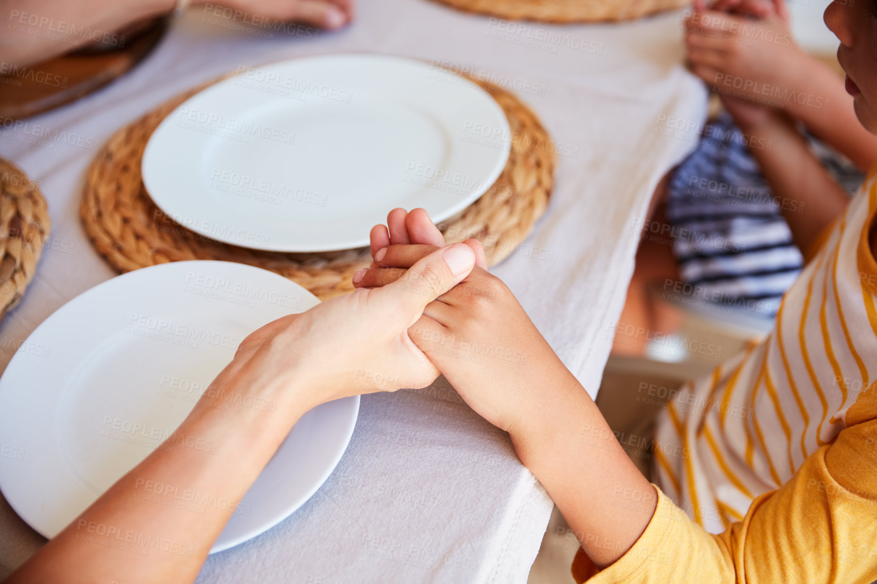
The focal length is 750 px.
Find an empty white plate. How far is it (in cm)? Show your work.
Position in the image: (323, 150)
Edge pixels: (142, 173), (508, 126)
Size in the image = √((508 - 142)² + (173 - 126)²) = 369 px
Actual size ≈ 28.2 cm
Depth = focal length · actual size / size in the image = 750 · 28.2 / 369 = 57.3 cm
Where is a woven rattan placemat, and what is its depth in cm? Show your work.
Position in the image: (318, 273)
Edge pixels: (83, 220), (550, 193)
Size in the image = √((550 - 83)² + (220 - 193)²) = 468 px
Actual size ≈ 34.0 cm
Depth = focal length · actual size / size in the image = 750 · 34.0 / 468 = 54.5 cm
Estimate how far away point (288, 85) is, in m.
0.635
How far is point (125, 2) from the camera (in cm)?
67.5
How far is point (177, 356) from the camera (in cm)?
45.2
